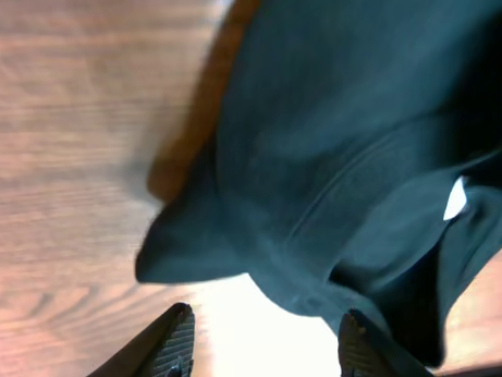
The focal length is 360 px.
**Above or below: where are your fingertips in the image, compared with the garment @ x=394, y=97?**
Below

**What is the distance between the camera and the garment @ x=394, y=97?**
About 13.6 cm

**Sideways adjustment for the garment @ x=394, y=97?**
4.9 cm to the right

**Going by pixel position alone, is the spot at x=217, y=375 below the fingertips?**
Yes

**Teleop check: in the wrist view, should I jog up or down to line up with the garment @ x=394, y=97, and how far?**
4.7 cm up

